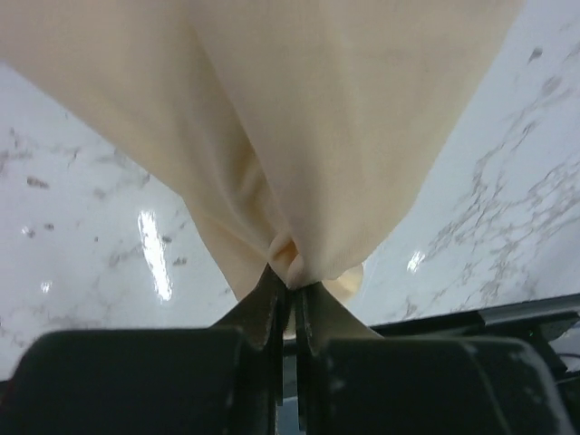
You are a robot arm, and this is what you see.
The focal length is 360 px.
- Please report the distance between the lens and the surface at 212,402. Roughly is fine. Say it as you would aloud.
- three centimetres
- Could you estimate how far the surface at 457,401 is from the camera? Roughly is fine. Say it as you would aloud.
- three centimetres
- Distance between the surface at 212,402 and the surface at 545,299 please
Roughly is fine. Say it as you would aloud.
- fifty-seven centimetres
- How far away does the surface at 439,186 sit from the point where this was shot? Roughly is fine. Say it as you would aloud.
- twenty-seven centimetres
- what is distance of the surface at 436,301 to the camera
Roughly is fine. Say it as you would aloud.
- forty centimetres
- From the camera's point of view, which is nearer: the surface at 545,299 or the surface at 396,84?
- the surface at 396,84
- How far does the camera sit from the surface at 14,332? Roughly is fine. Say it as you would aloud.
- twenty-eight centimetres
